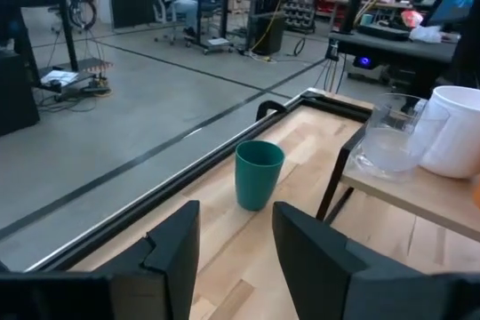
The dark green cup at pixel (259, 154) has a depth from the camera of 19.3 in.
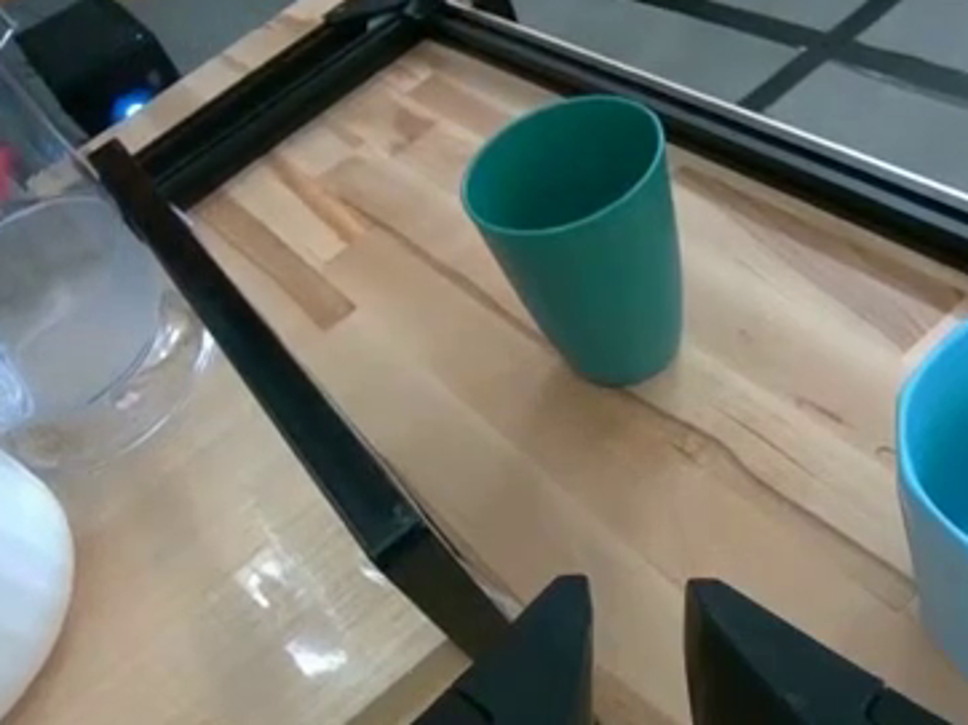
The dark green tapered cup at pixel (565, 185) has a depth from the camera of 14.3 in.
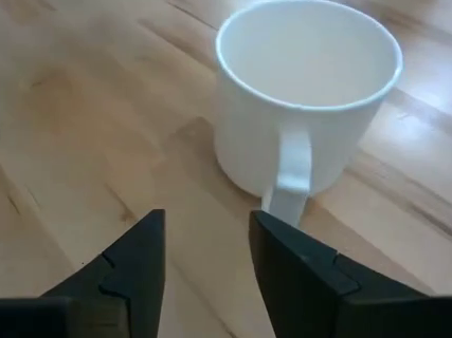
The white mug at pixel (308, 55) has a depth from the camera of 7.7 in.
